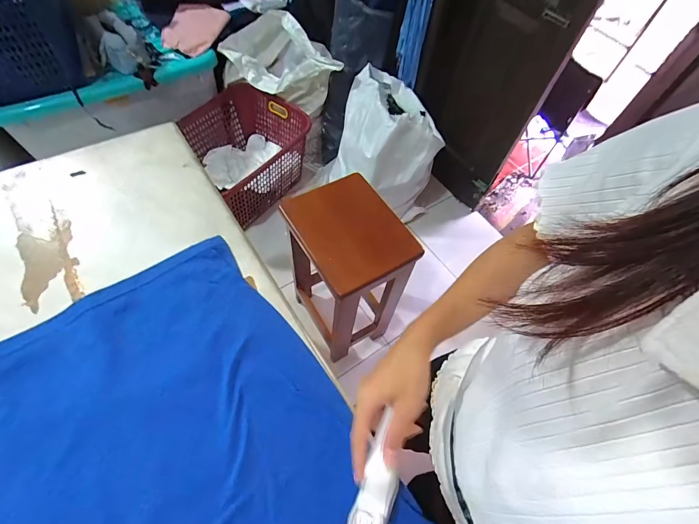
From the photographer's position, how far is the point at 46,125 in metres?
1.23

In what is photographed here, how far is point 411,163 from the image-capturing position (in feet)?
4.04

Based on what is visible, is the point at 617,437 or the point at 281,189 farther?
the point at 281,189

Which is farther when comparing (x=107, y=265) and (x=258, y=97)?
(x=258, y=97)

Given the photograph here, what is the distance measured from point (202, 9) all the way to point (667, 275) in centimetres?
189.4

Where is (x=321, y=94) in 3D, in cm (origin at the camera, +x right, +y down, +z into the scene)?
(-11.4, -67.6, 141.3)

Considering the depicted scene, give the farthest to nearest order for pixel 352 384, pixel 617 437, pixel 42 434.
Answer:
pixel 352 384 > pixel 42 434 > pixel 617 437

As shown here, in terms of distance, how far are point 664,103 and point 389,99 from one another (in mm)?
941

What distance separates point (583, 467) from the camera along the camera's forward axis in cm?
17.3

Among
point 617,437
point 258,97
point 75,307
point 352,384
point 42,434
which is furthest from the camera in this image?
point 258,97

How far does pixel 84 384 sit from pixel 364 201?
64.8 centimetres

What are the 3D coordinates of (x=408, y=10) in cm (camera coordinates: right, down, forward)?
(21.7, -92.5, 128.6)

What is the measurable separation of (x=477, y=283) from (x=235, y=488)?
1.058 feet

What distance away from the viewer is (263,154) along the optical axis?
1.57m

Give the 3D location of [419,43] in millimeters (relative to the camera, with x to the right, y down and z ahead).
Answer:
(260, -809, 1299)

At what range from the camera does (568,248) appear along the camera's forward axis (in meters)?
0.20

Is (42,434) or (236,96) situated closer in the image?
(42,434)

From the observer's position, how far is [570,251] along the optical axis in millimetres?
199

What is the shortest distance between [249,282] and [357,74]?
45.85 inches

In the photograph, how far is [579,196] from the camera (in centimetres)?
28.2

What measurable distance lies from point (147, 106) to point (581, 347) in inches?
62.21

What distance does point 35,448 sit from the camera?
0.36 m

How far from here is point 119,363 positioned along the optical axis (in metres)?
0.41
